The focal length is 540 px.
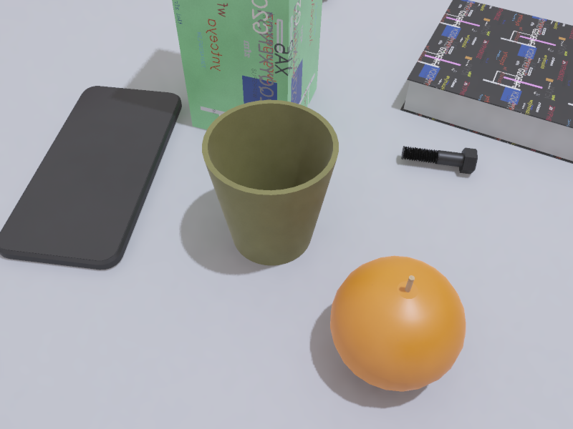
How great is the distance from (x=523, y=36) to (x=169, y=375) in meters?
0.37

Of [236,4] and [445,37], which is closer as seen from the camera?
[236,4]

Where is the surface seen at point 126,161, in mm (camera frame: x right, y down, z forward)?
(-108, -36, 367)

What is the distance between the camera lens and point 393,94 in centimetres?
42.8

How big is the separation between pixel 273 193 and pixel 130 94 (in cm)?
20.7

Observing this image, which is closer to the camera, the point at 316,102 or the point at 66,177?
the point at 66,177

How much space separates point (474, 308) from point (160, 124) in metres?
0.25

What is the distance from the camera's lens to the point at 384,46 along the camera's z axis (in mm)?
470

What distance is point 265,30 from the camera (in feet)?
1.04

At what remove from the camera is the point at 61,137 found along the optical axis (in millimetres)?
381

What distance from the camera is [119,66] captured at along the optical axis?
44.8 cm

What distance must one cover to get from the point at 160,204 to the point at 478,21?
29.6 cm

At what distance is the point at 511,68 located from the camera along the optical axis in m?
0.40

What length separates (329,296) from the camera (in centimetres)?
31.2

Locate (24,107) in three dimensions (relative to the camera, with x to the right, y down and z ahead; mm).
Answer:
(-200, -82, 414)

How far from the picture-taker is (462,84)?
39.0 centimetres

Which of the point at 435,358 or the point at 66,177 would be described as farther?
the point at 66,177
